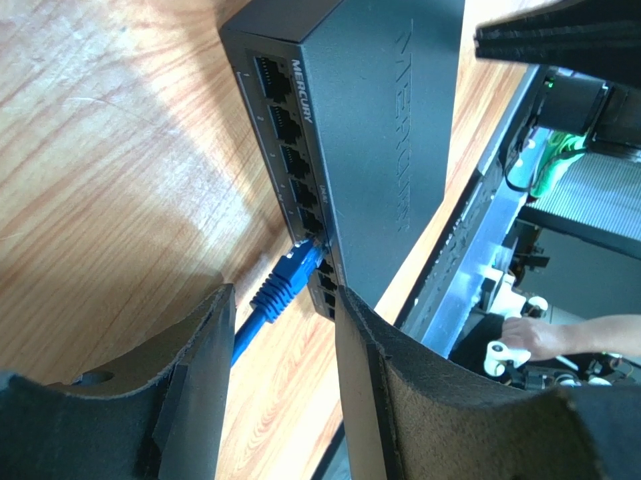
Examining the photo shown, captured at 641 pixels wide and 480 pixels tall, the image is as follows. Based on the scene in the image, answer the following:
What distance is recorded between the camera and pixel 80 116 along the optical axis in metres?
0.083

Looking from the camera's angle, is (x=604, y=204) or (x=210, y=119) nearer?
(x=210, y=119)

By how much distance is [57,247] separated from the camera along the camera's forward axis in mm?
89

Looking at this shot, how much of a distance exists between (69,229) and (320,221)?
0.270 ft

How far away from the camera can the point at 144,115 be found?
0.315 ft

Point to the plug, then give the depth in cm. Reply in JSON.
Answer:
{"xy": [287, 278], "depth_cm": 15.1}

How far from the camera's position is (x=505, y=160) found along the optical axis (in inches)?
20.41

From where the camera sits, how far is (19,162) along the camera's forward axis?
76 mm

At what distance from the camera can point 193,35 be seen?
0.099 metres

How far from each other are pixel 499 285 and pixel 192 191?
41.25 inches

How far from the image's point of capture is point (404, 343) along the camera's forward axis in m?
0.098

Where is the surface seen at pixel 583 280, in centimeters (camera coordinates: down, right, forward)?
(34.3, 221.2, 382.1)

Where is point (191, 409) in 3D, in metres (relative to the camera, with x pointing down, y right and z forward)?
(0.031, -0.024, 0.077)

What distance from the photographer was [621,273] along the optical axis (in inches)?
144.31

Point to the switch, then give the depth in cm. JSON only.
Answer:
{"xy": [375, 121], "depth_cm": 14.5}

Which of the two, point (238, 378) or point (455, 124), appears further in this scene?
point (455, 124)

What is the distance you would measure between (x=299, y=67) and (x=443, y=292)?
47.2 cm

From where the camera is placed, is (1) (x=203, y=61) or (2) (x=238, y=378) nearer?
(1) (x=203, y=61)

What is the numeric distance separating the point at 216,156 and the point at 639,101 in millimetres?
501
